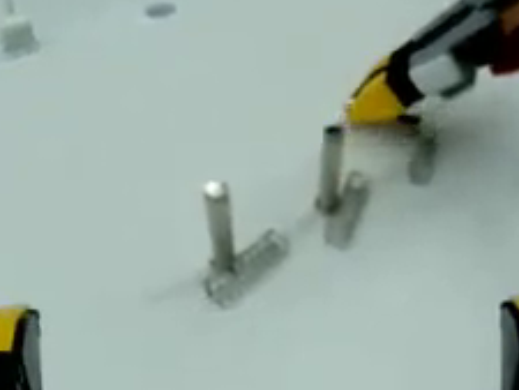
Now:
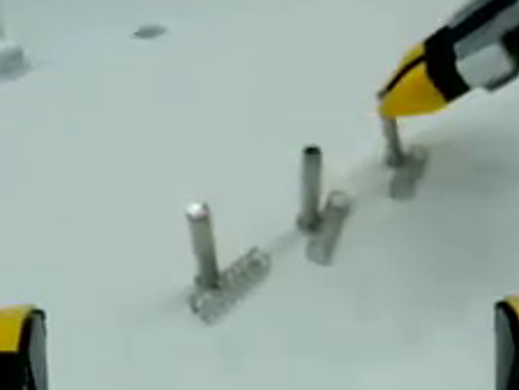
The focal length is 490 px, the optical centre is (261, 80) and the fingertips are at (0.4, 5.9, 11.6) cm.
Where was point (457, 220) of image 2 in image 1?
[474, 207]
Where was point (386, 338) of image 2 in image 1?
[399, 327]
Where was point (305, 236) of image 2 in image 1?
[323, 219]
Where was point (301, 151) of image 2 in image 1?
[321, 130]
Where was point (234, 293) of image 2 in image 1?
[250, 277]
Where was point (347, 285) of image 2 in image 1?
[363, 271]
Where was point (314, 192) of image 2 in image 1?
[334, 173]
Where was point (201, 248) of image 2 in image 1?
[218, 229]
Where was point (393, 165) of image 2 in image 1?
[412, 147]
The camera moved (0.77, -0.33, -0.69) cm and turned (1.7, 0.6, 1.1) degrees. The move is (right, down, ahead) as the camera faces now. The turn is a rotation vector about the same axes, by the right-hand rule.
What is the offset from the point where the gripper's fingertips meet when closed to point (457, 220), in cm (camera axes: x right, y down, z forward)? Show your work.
In image 1: (474, 207)
Lens distortion: too large to triangulate
Estimated depth: about 29.3 cm
Right of the camera: about 12.8 cm
Down from the camera: about 9.1 cm
From the fingertips = (right, down, depth) - fingertips = (12.8, 9.1, 29.3) - (0.4, 5.9, 11.6) = (12.4, 3.2, 17.7) cm
If I closed now, would that point be between the fingertips? no
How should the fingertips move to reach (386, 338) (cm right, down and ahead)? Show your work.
In image 1: (399, 327)
Lens distortion: too large to triangulate
Estimated depth: about 22.2 cm
Right of the camera: about 6.4 cm
Down from the camera: about 13.3 cm
From the fingertips = (right, down, depth) - fingertips = (6.4, 13.3, 22.2) - (0.4, 5.9, 11.6) = (6.0, 7.4, 10.6) cm
If I closed now, would that point be between the fingertips? no
